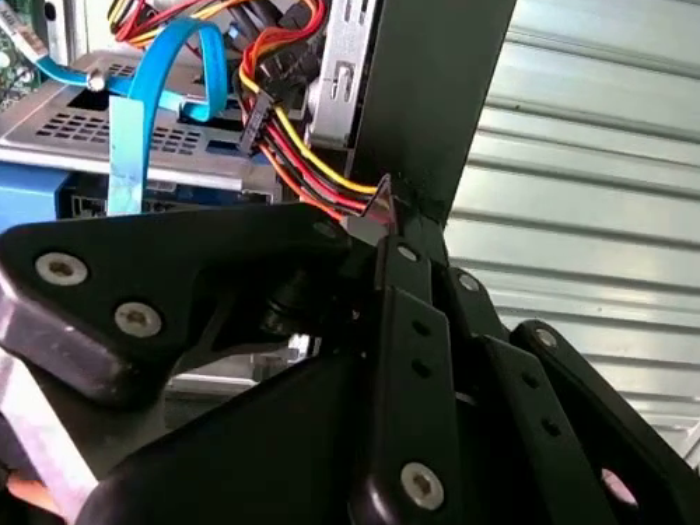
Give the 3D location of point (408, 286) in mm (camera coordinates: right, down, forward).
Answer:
(12, 5, 111)

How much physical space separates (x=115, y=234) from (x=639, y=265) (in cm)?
43.1

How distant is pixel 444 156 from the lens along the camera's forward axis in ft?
0.566

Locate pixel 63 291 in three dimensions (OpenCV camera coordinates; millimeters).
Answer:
(-36, 4, 70)

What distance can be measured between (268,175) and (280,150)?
0.047 m

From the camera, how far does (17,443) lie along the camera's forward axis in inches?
2.93

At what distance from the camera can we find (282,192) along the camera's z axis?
0.211m

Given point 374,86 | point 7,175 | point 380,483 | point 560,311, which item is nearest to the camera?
point 380,483

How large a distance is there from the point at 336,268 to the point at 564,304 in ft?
1.222

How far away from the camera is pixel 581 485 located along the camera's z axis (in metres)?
0.076

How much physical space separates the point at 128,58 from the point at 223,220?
0.782 feet

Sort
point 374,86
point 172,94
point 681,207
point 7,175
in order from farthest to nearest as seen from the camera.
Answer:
1. point 681,207
2. point 172,94
3. point 7,175
4. point 374,86

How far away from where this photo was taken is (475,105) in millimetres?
164

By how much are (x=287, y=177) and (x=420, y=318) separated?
8.9cm

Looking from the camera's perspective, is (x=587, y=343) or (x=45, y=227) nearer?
(x=45, y=227)

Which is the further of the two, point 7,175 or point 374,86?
point 7,175

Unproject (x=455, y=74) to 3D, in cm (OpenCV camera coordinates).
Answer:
(3.1, -5.4, 15.9)

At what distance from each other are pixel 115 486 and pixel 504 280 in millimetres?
395

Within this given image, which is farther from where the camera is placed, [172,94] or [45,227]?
[172,94]

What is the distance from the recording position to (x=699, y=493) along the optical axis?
9.0 cm

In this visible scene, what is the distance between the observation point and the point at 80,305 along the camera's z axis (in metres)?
0.069

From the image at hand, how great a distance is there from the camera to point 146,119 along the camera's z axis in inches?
5.22

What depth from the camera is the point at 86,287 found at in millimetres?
72
